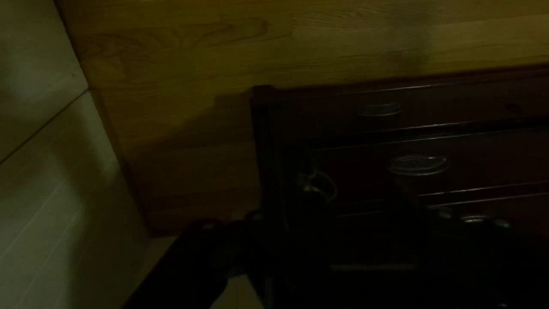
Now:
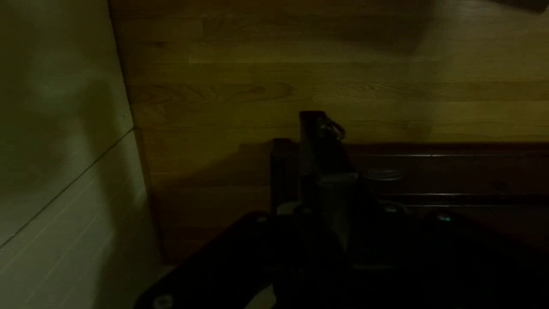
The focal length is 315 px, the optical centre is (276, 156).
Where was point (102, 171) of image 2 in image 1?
[53, 140]
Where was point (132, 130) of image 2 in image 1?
[87, 92]
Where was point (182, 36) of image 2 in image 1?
out of view
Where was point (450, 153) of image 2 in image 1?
[451, 81]
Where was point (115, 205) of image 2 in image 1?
[78, 178]
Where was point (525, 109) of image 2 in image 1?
[531, 25]
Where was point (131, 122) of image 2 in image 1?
[85, 81]
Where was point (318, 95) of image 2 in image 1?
[298, 30]
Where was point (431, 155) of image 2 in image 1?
[431, 85]
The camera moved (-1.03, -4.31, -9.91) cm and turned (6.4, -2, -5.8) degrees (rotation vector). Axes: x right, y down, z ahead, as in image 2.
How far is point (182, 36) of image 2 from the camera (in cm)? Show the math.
Match in image 1: out of view, so can't triangulate
Depth ≈ 85.1 cm
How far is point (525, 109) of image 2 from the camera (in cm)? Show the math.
Match in image 1: (531, 25)
Lens distortion: small
Corrected for the turn = (531, 25) rotated by (-6.4, 2, 5.8) degrees = (551, 88)
Disparity in x = 551 - 525 = 26 px
Pixels from centre = 551 - 276 = 275 px
Depth = (focal length * move right - pixels from centre * move ahead) / disparity = (315 * (-1.03) - 275 * (-9.91)) / 26 = (-324.45 - (-2725.25)) / 26 = 2400.8 / 26 = 92.3 cm
